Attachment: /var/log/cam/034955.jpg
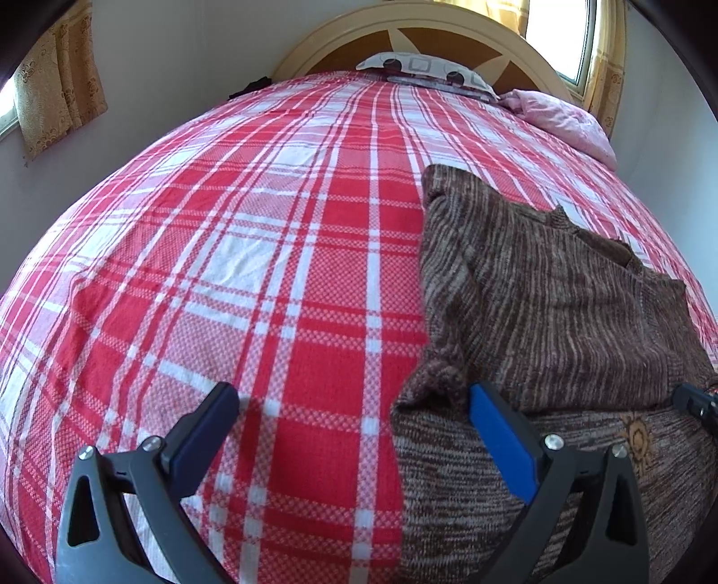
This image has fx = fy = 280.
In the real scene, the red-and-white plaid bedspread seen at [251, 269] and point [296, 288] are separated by 3.1cm, point to point.
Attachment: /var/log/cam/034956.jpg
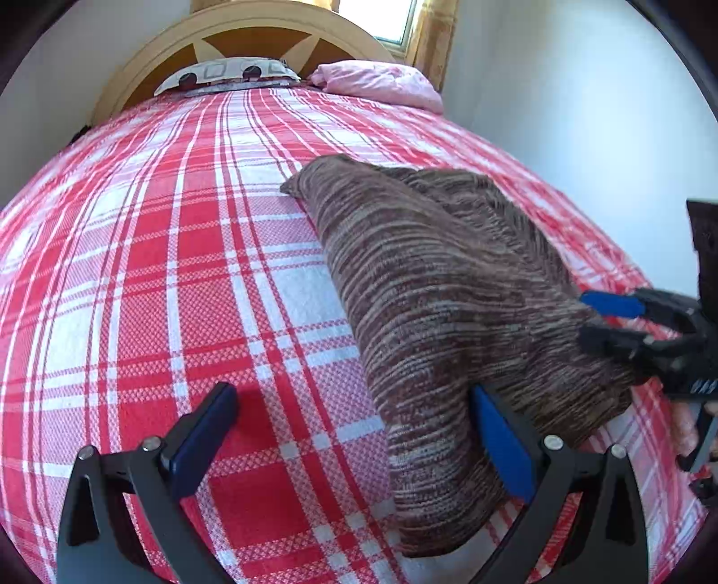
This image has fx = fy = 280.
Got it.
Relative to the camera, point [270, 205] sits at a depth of 22.1cm.
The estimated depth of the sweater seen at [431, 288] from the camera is 10.1cm.
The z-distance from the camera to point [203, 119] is 43.9cm.
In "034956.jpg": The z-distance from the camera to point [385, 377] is 9.7cm.
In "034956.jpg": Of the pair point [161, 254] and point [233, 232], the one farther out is point [233, 232].
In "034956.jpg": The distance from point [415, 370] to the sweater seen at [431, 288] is 3.1cm.
